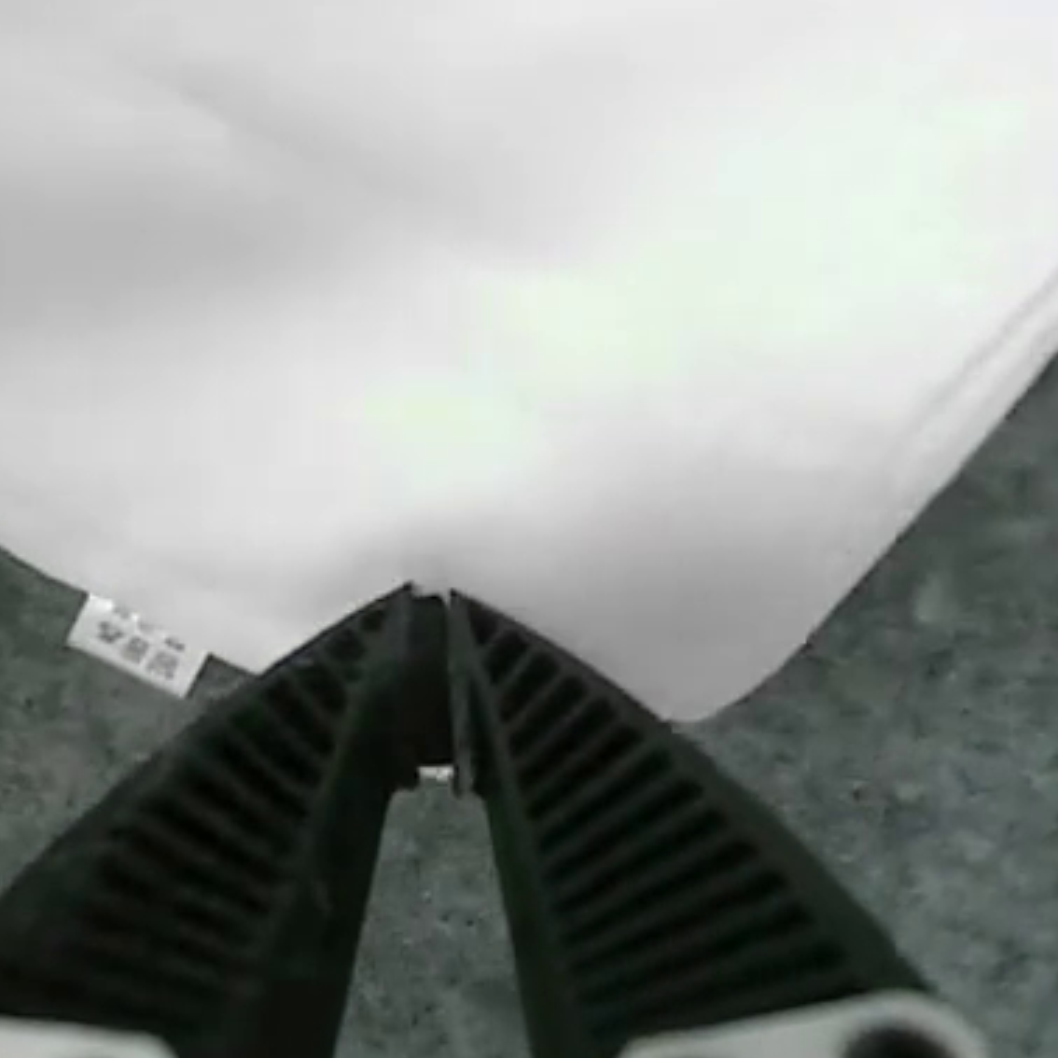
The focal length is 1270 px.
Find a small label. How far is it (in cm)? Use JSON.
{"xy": [110, 633], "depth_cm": 16.1}
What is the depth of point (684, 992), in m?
0.084
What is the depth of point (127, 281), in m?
0.138
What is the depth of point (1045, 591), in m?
0.148
